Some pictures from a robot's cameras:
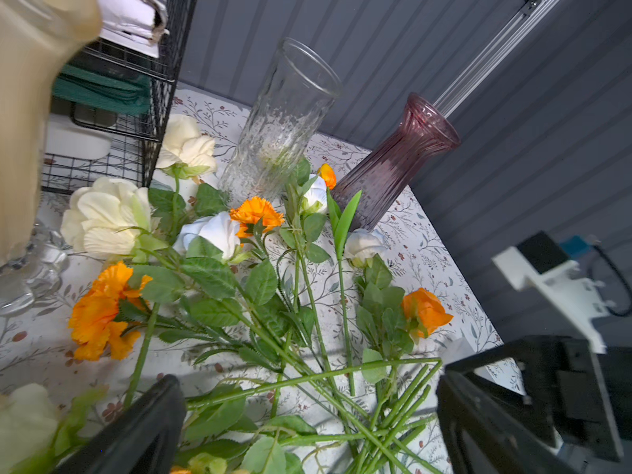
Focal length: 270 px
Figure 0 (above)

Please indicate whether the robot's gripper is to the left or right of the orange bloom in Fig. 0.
Left.
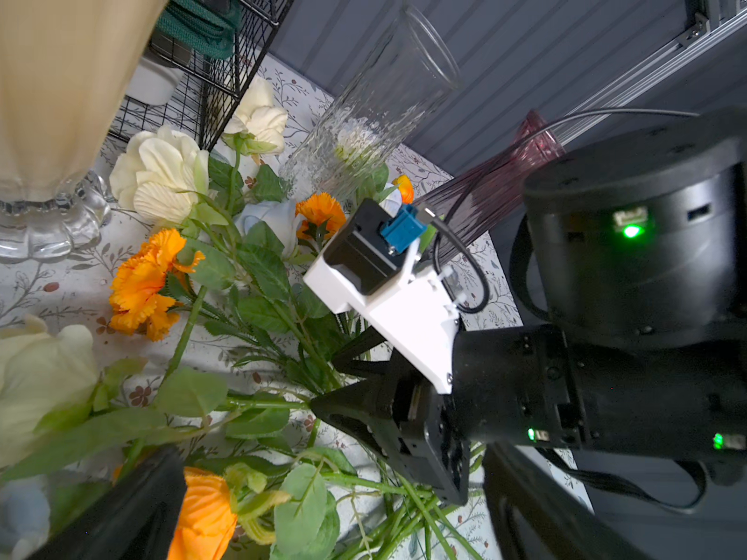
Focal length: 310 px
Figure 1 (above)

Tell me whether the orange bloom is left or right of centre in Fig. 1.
Left.
